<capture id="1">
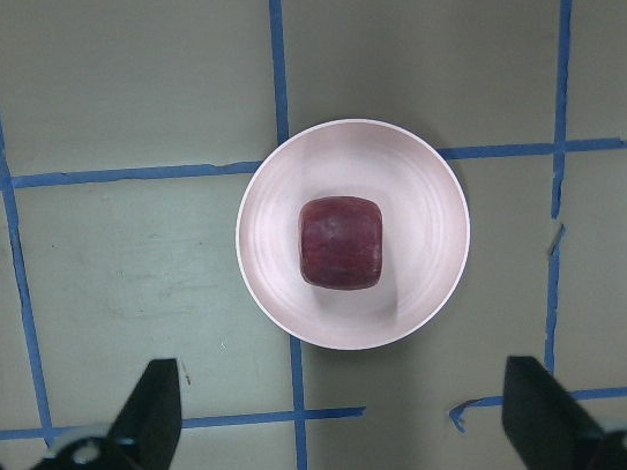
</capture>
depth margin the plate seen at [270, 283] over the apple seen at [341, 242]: 7.2 cm
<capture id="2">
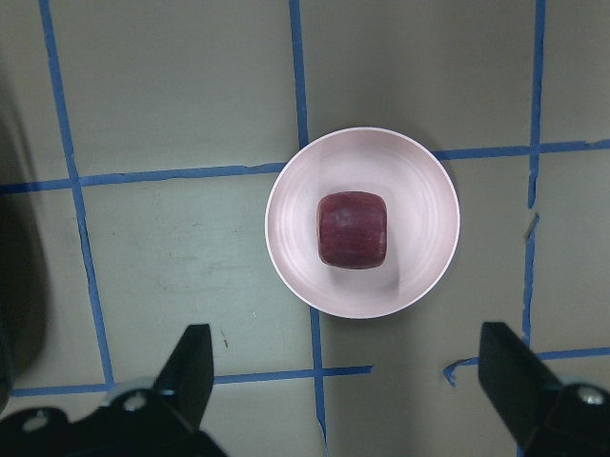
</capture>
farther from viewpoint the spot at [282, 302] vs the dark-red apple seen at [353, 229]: the spot at [282, 302]
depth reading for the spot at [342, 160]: 45.2 cm
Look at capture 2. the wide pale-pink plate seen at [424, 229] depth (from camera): 46.9 cm
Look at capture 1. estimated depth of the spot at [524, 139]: 46.8 cm
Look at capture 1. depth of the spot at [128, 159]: 45.3 cm
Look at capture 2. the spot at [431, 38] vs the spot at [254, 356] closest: the spot at [431, 38]
